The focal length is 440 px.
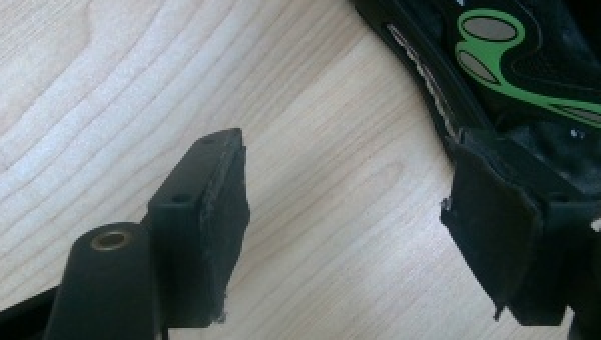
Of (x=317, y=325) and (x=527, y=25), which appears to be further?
(x=317, y=325)

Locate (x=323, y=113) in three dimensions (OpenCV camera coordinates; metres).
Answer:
(0.010, -0.023, 0.176)

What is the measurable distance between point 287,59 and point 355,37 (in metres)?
0.030

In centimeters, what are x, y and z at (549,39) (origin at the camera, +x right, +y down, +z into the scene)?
(6.8, -3.6, 11.6)

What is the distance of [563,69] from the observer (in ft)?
0.380

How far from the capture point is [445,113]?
0.530ft

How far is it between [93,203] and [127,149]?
0.081 ft

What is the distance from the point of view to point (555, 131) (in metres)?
0.142

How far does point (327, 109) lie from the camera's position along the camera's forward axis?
0.176 m

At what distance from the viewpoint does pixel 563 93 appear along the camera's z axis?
0.388 ft

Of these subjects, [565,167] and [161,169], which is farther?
[161,169]

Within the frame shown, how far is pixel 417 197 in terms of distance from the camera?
0.571 ft

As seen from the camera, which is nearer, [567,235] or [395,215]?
[567,235]

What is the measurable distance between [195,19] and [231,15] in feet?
0.048

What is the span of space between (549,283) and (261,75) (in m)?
0.131

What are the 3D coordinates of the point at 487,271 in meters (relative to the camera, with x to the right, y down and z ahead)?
(0.040, 0.022, 0.091)

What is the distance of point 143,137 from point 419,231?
116mm

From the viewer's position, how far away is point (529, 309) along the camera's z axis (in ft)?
0.261

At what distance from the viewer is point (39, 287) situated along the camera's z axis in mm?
170

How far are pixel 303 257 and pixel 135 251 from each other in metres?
0.105

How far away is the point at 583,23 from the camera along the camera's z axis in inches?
5.65

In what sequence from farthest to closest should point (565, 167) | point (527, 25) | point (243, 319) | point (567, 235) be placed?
point (243, 319), point (565, 167), point (527, 25), point (567, 235)

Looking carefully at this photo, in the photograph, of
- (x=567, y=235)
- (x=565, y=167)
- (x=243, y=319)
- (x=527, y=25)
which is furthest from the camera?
(x=243, y=319)
